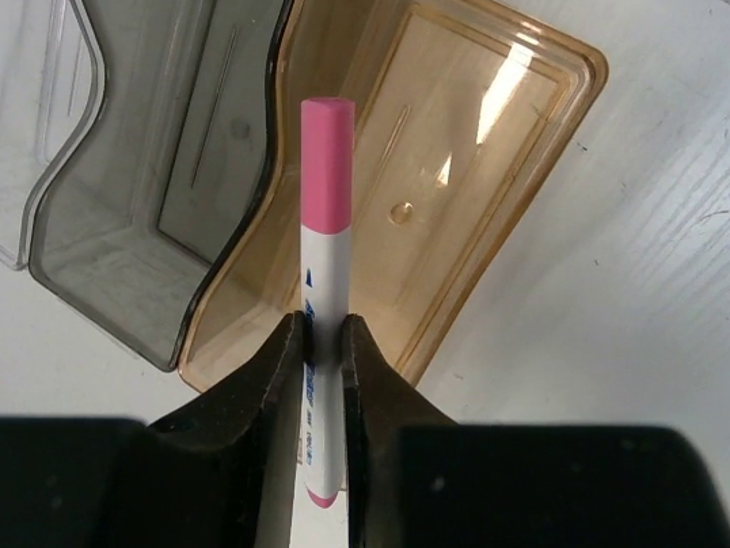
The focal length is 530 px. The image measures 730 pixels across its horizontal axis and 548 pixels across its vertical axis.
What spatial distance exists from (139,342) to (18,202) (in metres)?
0.111

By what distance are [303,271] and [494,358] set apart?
114 mm

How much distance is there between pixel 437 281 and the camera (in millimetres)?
220

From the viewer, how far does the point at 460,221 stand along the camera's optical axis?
0.209 m

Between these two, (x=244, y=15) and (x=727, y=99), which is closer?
(x=727, y=99)

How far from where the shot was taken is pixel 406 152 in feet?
0.680

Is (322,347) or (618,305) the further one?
(618,305)

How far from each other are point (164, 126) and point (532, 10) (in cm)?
16.4

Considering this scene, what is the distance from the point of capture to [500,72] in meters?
0.186

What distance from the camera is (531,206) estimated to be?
7.79 inches

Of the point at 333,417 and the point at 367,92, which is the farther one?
the point at 367,92

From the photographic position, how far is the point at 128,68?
20.7 cm

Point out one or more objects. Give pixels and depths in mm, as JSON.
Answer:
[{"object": "tan tray", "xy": [498, 99], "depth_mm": 189}, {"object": "pink marker", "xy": [326, 208], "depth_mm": 127}, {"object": "grey bin", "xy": [120, 248], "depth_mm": 251}]

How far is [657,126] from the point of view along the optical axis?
0.574 ft

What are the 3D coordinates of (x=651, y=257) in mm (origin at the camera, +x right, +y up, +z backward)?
(101, 6, -188)

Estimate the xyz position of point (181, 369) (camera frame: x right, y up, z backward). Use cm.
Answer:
(-7.0, -3.7, -20.1)

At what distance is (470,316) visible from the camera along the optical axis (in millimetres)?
222

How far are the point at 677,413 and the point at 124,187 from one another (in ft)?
0.840
